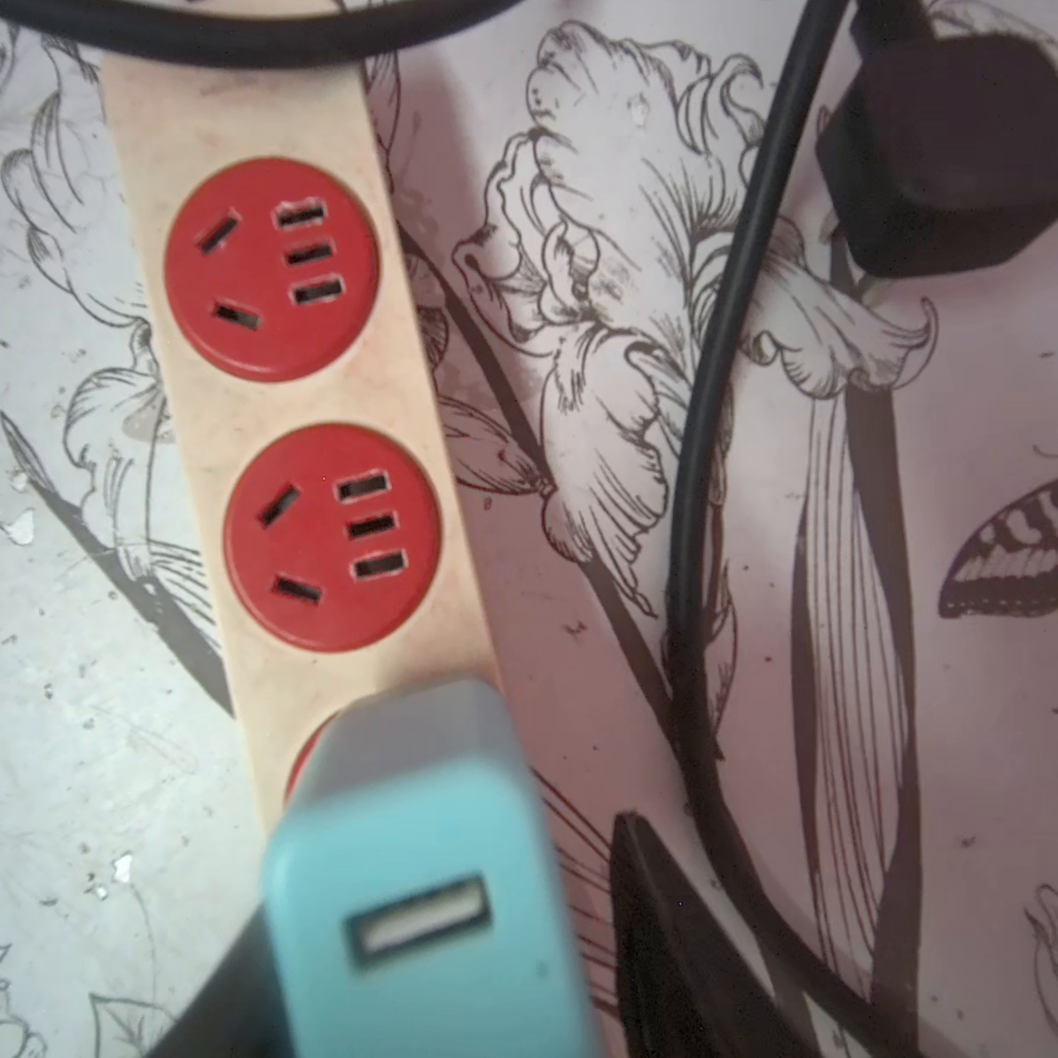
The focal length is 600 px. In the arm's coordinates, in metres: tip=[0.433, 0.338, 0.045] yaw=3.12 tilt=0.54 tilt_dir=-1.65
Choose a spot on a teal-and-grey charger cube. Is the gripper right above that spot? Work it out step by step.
Teal-and-grey charger cube: at (424, 825)
Going straight down, the gripper lands at: (482, 856)
Gap right in the image ≈ -0.007 m
Gap up in the image ≈ 0.020 m
Image right, in the arm's axes = (cos(yaw), sin(yaw)) = (cos(3.12), sin(3.12)) = (-1.000, 0.022)
Image up, in the arm's axes = (-sin(yaw), cos(yaw)) = (-0.022, -1.000)
Move = gap right × image right + gap up × image up = -0.007 × (-1.000, 0.022) + 0.020 × (-0.022, -1.000) = (0.007, -0.020) m
Goal = tip + move = (0.433, 0.338) + (0.007, -0.020) = (0.440, 0.318) m
Length of the move = √(0.007² + (-0.020)²) = 0.021 m
Lined up (within 0.02 m)? 0.021 ≥ 0.02, so no
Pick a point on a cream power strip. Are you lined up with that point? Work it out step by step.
Cream power strip: at (233, 106)
Going straight down, the gripper lands at: (482, 856)
Gap right in the image ≈ -0.045 m
Gap up in the image ≈ 0.118 m
Image right, in the arm's axes = (cos(yaw), sin(yaw)) = (cos(3.12), sin(3.12)) = (-1.000, 0.022)
Image up, in the arm's axes = (-sin(yaw), cos(yaw)) = (-0.022, -1.000)
Move = gap right × image right + gap up × image up = -0.045 × (-1.000, 0.022) + 0.118 × (-0.022, -1.000) = (0.042, -0.119) m
Goal = tip + move = (0.433, 0.338) + (0.042, -0.119) = (0.475, 0.219) m
Length of the move = √(0.042² + (-0.119)²) = 0.126 m
Lined up (within 0.02 m)? 0.126 ≥ 0.02, so no
